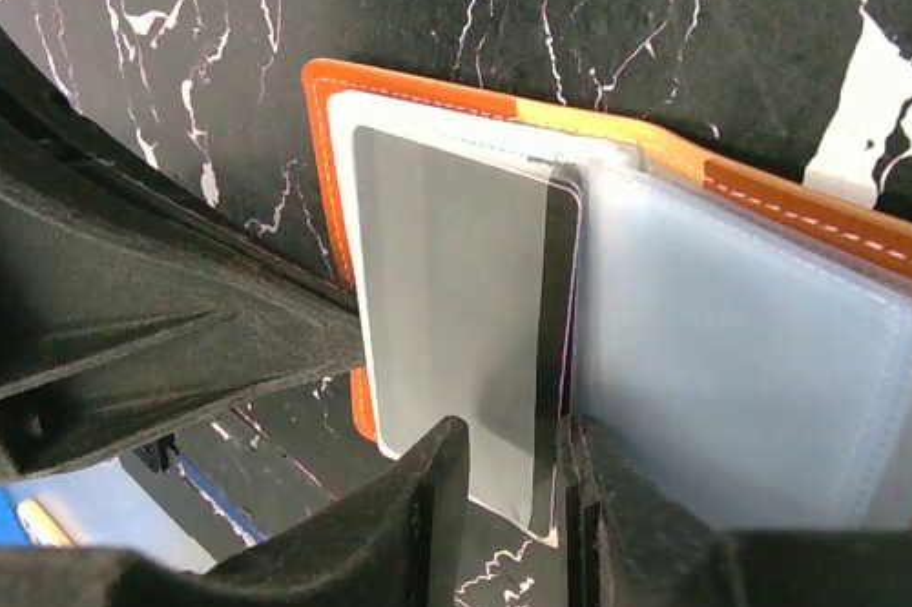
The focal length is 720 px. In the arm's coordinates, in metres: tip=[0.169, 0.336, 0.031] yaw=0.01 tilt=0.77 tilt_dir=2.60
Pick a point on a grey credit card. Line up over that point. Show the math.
Grey credit card: at (466, 241)
Spot straight below the gripper: (524, 419)
Error right in the picture ≈ -0.014 m
Error up in the picture ≈ 0.037 m
Picture right, in the arm's axes = (cos(yaw), sin(yaw)) = (cos(0.01), sin(0.01)) = (1.000, 0.010)
Picture up, in the arm's axes = (-sin(yaw), cos(yaw)) = (-0.010, 1.000)
Move = error right × picture right + error up × picture up = -0.014 × (1.000, 0.010) + 0.037 × (-0.010, 1.000) = (-0.014, 0.037) m
Target = tip + move = (0.169, 0.336) + (-0.014, 0.037) = (0.155, 0.373) m
Length of the move = √((-0.014)² + 0.037²) = 0.040 m
Lined up to begin with (within 0.02 m)? 0.040 ≥ 0.02, so no
